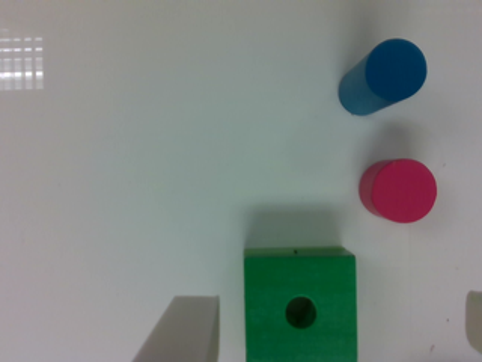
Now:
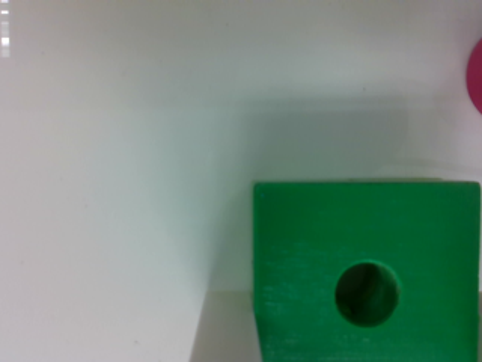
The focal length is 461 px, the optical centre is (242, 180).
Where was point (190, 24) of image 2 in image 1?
[209, 165]
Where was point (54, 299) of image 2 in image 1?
[136, 312]
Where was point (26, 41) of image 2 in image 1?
[122, 175]
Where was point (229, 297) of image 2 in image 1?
[231, 312]
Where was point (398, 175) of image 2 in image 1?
[323, 243]
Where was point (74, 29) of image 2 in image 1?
[148, 169]
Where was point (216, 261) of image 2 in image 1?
[223, 291]
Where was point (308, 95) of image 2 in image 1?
[272, 201]
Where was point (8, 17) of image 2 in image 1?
[113, 163]
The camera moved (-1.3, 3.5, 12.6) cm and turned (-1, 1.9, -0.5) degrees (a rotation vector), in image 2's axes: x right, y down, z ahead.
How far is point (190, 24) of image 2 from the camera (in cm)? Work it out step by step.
Match in image 1: (209, 165)
Lens distortion: small
With the camera's turn undone = (209, 165) rotated by (1, -1.9, 0.5) degrees = (194, 157)
Shift in y = 157 − 24 = 133 px
Pixels from centre = 157 − 180 = -23 px
Depth = (focal length × move down − pixels from centre × move ahead) ÷ shift = (461 × 3.5 − (-23) × 12.6) ÷ 133 = (1613.5 − (-289.8)) ÷ 133 = 1903.3 ÷ 133 = 14.3 cm
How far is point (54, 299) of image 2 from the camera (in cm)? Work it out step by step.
Match in image 1: (136, 312)
Lens distortion: small
With the camera's turn undone = (136, 312) rotated by (1, -1.9, 0.5) degrees = (119, 303)
Shift in x = 119 − 54 = 65 px
Pixels from centre = 119 − 242 = -123 px
Depth = (focal length × move right − pixels from centre × move ahead) ÷ shift = (461 × (-1.3) − (-123) × 12.6) ÷ 65 = (-599.3 − (-1549.8)) ÷ 65 = 950.5 ÷ 65 = 14.6 cm
